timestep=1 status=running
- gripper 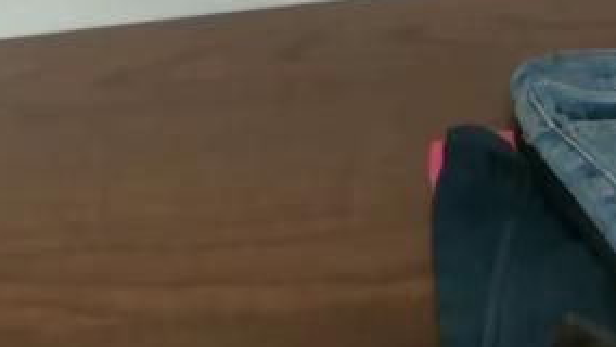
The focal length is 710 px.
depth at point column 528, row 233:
0.323 m
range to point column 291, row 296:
0.332 m
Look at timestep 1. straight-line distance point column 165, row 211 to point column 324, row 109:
0.134 m
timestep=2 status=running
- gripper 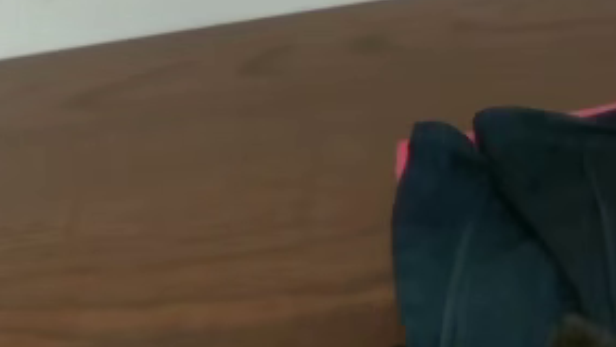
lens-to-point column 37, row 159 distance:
0.451 m
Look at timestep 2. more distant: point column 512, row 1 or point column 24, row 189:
point column 512, row 1
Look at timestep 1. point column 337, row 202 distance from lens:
0.385 m
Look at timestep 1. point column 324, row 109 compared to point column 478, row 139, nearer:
point column 478, row 139
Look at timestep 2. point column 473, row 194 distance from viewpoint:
0.356 m
